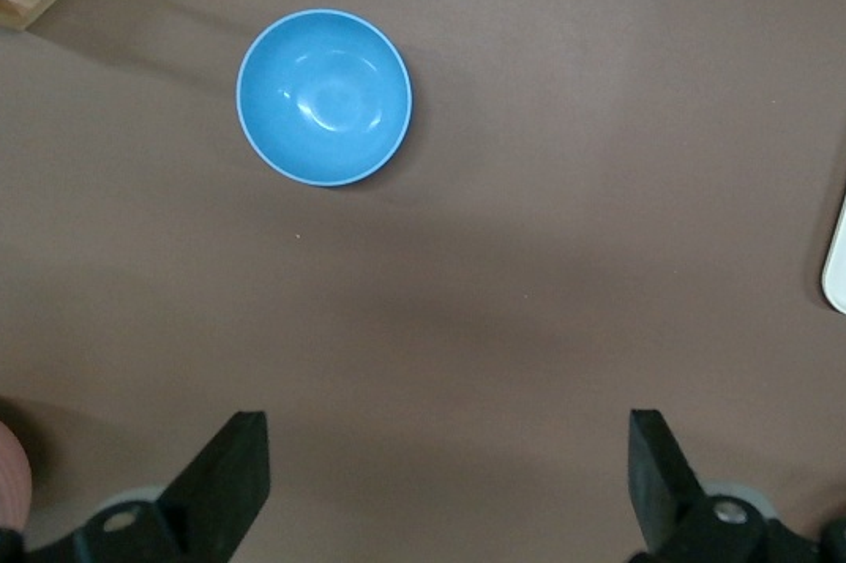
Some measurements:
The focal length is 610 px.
camera view, up or down, to get the fingers pointed at the blue bowl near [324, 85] up
With 0.5 m more along my pointing direction, would I still be short of the blue bowl? no
To get my fingers lined up with the blue bowl, which way and how far do I move sideways in meters? 0.13 m left
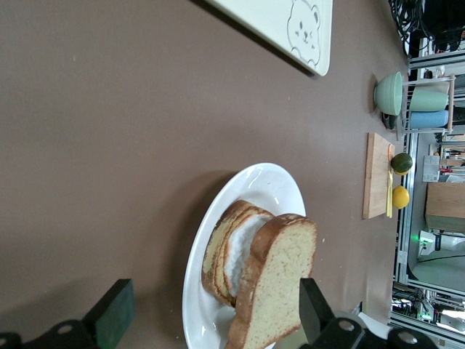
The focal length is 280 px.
camera view, up or down, to get the fingers pointed at the plate near [267, 185] up
With 0.065 m more along my pointing direction, would I still be short of the plate near [267, 185]? yes
To get my fingers lined up with the plate near [267, 185], which way and how far do I move sideways in meters? 0.05 m right
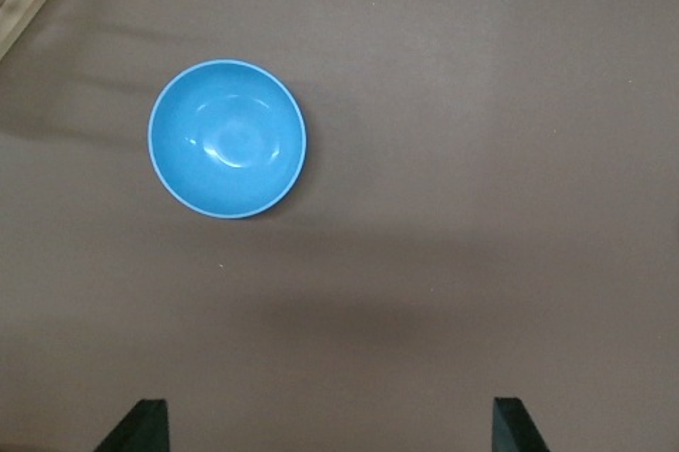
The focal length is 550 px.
camera view, up or down, to get the fingers pointed at the blue bowl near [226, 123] up
With 0.6 m more along my pointing direction, would I still be short of the blue bowl? no
To get my fingers lined up with the blue bowl, which way and how far do I move sideways in meters? 0.12 m left
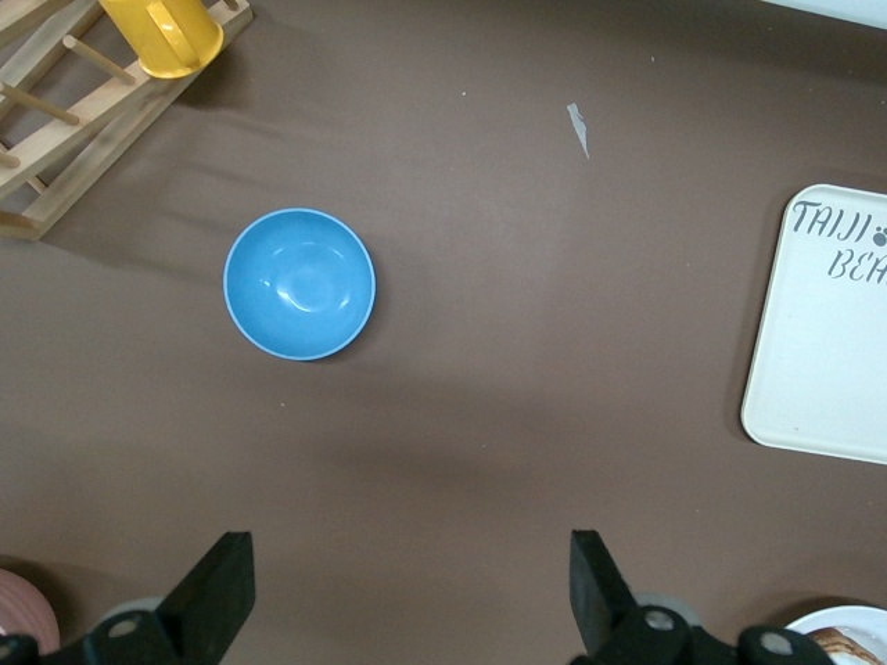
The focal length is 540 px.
camera view, up or down, to get the fingers pointed at the yellow cup up
With 0.6 m more along my pointing direction, would I still be short of the blue bowl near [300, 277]? no
To get my fingers lined up with the yellow cup, which way and how far do I move sideways in meters? 0.20 m left
